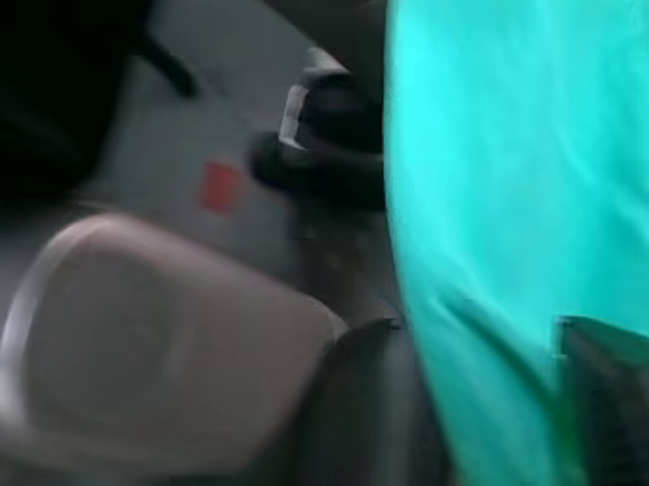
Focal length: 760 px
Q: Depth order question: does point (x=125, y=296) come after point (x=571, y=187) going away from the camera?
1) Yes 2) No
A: 1
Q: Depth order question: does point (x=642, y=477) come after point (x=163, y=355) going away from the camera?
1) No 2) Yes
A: 1
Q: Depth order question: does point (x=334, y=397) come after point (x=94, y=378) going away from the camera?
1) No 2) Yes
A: 1
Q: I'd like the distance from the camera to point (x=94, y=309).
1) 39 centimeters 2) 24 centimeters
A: 2
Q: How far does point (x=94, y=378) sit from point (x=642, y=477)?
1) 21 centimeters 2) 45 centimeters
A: 1
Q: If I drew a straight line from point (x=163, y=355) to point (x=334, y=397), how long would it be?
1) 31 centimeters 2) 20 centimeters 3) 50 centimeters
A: 2
